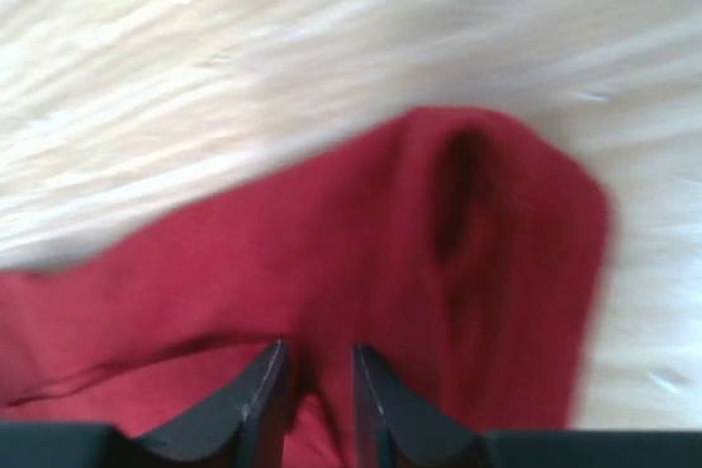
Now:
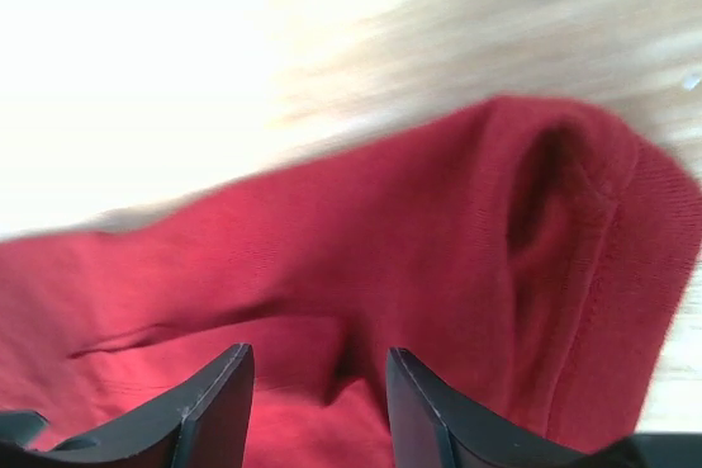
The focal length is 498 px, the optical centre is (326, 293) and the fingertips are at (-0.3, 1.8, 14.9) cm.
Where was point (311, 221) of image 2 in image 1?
[248, 241]
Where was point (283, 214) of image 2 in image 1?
[220, 237]
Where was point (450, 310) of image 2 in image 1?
[387, 321]
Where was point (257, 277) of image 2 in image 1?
[202, 305]
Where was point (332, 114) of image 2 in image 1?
[267, 136]
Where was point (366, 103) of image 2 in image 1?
[299, 124]
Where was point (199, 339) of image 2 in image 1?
[148, 374]
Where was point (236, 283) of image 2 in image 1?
[181, 313]
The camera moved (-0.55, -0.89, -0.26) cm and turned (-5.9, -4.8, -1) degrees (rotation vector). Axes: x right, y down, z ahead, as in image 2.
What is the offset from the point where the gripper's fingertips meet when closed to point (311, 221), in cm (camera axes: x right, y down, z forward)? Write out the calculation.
Same point in image 1: (248, 241)
Lens distortion: small
Without the rotation = (248, 241) rotated by (5.9, 4.8, 1) degrees = (291, 188)
Parallax in y = 188 - 221 = -33 px
Pixels from centre = 188 - 293 = -105 px
Depth = (focal length * move down - pixels from centre * move ahead) / parallax = (498 * (-0.89) - (-105) * (-0.26)) / (-33) = (-443.22 - 27.3) / (-33) = -470.52 / (-33) = 14.3 cm
Right of the camera = (x - centre x) * depth / focal length = (311 - 326) * 14.3 / 498 = -0.4 cm
Down from the camera = (y - centre y) * depth / focal length = (221 - 293) * 14.3 / 498 = -2.1 cm
Offset = (right, down, depth) - fingertips = (-0.4, -2.1, 14.3) - (-0.3, 1.8, 14.9) = (-0.1, -3.9, -0.6) cm
If I closed now, would that point be between the fingertips? no
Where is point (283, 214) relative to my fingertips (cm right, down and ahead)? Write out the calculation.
Same point in image 1: (220, 237)
Lens distortion: small
Without the rotation = (220, 237) rotated by (5.9, 4.8, 1) degrees = (263, 184)
Parallax in y = 184 - 214 = -30 px
Pixels from centre = 184 - 293 = -109 px
Depth = (focal length * move down - pixels from centre * move ahead) / parallax = (498 * (-0.89) - (-109) * (-0.26)) / (-30) = (-443.22 - 28.34) / (-30) = -471.56 / (-30) = 15.7 cm
Right of the camera = (x - centre x) * depth / focal length = (283 - 326) * 15.7 / 498 = -1.4 cm
Down from the camera = (y - centre y) * depth / focal length = (214 - 293) * 15.7 / 498 = -2.5 cm
Offset = (right, down, depth) - fingertips = (-1.4, -2.5, 15.7) - (-0.3, 1.8, 14.9) = (-1.1, -4.3, 0.8) cm
If I closed now, would that point be between the fingertips? no
